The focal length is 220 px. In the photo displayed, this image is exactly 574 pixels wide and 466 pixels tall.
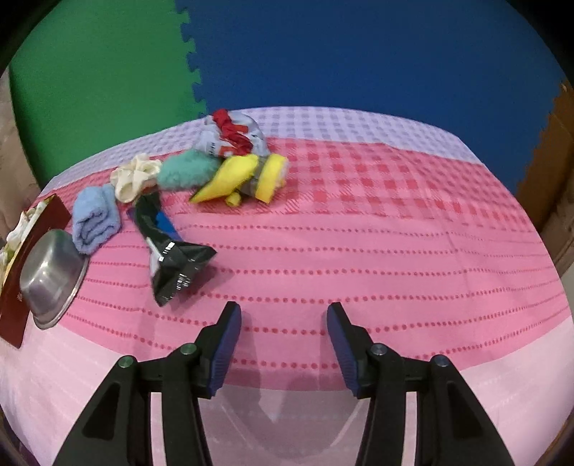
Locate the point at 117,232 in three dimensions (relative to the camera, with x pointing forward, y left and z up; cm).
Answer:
(18.8, 17.9, 1.6)

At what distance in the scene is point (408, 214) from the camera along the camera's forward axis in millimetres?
176

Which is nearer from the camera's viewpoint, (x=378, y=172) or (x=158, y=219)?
(x=158, y=219)

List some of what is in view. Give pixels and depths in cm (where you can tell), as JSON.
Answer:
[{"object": "cream cloth", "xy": [134, 176], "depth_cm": 21.0}, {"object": "folded blue towel", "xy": [95, 220], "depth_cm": 16.5}, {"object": "upturned steel bowl", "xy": [49, 275]}, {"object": "yellow plush", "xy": [232, 176], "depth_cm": 16.7}, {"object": "printed pouch", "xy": [210, 143], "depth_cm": 20.4}]

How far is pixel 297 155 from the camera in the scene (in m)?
0.25

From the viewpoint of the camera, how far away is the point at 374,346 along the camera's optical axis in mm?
75

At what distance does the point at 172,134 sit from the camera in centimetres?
35.5

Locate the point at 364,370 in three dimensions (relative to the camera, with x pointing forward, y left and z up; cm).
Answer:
(6.6, -2.9, -4.4)

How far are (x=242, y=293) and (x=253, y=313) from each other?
0.64 inches

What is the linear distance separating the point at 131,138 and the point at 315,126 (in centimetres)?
44.6

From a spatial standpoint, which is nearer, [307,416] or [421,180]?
[307,416]

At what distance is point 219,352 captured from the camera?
0.08 m

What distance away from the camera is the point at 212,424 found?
3.41 inches

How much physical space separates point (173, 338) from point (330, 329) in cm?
9.6

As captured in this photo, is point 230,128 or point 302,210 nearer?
point 302,210

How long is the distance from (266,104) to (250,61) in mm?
100

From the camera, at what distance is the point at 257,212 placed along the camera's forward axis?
0.618 ft

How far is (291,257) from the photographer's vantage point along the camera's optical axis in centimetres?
15.4
